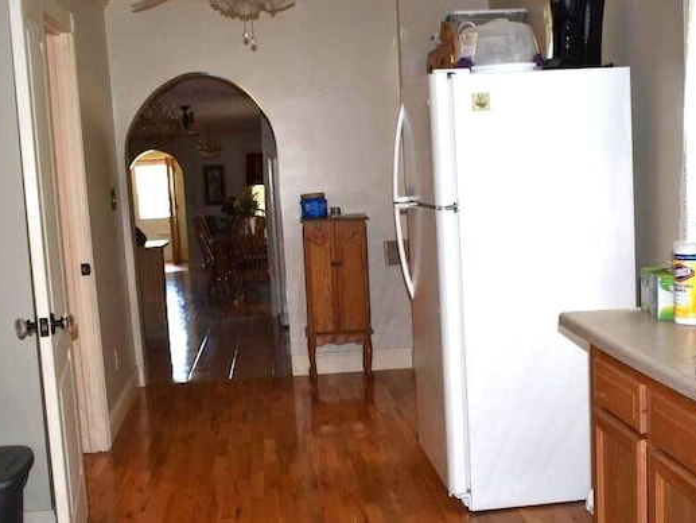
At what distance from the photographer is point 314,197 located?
5.70m

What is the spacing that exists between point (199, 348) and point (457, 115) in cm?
460

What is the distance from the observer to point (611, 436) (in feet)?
7.75

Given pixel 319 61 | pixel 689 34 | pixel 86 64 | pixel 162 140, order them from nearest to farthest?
1. pixel 689 34
2. pixel 86 64
3. pixel 319 61
4. pixel 162 140

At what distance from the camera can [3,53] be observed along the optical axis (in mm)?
3154

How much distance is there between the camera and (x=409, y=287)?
392 cm

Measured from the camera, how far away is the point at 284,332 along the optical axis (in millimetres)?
7801

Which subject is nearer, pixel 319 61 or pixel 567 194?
pixel 567 194

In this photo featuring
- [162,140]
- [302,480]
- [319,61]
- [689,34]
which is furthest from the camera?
[162,140]

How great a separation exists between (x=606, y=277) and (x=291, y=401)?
258 cm

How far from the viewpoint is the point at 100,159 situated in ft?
16.8

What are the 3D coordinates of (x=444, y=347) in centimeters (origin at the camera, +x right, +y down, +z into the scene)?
(39, 34, 338)

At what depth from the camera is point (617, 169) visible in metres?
3.31

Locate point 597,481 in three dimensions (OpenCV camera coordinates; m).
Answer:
(0.75, 0.67, 2.54)

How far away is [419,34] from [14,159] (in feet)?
10.6

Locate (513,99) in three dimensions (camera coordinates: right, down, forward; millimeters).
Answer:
(637, -624, 3235)

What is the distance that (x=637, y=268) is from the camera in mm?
3582

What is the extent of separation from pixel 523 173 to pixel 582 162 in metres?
0.24

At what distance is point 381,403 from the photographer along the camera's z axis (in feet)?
16.9

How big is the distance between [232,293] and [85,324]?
21.9 ft

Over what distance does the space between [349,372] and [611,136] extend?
3187 mm

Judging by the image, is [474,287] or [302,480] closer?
[474,287]

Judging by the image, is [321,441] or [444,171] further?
[321,441]
